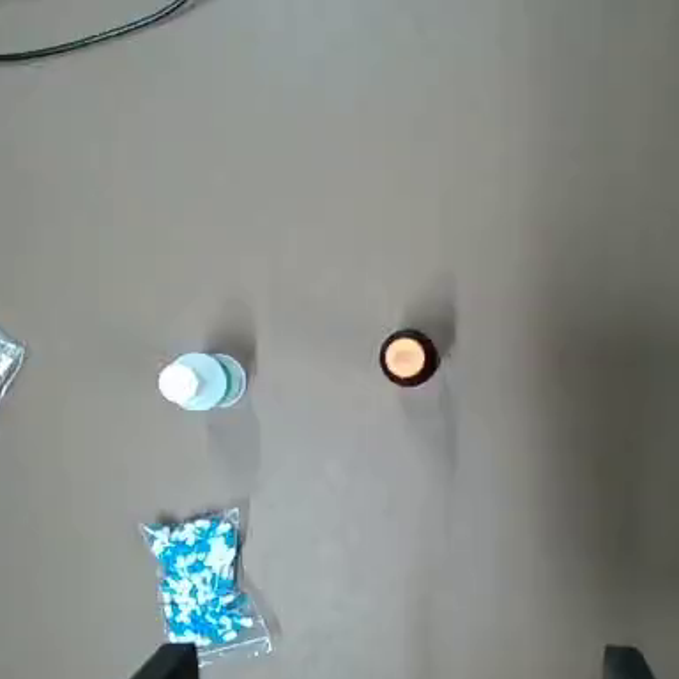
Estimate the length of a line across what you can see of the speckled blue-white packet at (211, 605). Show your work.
True span ≈ 12.9 cm
Edges: (191, 521), (223, 655)
Apparent span = sqrt((223 - 191)^2 + (655 - 521)^2) = 138 px
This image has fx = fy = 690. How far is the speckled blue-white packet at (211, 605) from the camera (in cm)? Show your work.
Distance from the camera = focal length * true span / apparent span = 690 * 12.9 / 138 = 64.5 cm
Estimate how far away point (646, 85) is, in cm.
57.7
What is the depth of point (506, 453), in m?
0.609
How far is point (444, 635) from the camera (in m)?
0.625
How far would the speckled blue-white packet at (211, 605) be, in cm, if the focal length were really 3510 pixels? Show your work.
Distance from the camera = focal length * true span / apparent span = 3510 * 12.9 / 138 = 328.1 cm
